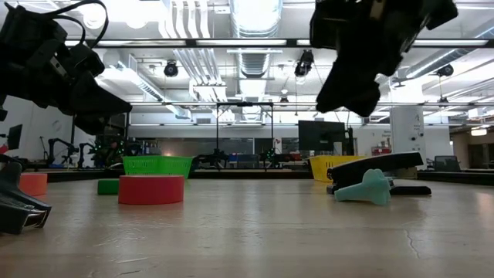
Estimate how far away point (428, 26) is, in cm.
32.4
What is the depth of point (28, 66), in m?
0.306
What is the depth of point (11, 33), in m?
0.381
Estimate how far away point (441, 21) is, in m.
0.309
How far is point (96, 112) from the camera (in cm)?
39.9
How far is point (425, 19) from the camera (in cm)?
27.4
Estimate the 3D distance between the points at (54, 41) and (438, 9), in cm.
47.1
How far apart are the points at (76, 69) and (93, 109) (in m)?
0.082
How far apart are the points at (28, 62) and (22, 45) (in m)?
0.113
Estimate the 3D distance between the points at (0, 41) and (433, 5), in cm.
58.6
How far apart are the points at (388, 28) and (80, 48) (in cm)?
43.8
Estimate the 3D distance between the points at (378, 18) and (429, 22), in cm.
14.8
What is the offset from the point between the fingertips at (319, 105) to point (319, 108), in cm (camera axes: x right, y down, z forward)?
0.1, 0.3, 0.5
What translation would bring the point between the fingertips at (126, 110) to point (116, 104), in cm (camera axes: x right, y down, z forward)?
-1.2, -0.7, -0.9
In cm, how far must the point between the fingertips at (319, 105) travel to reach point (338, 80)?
3.0
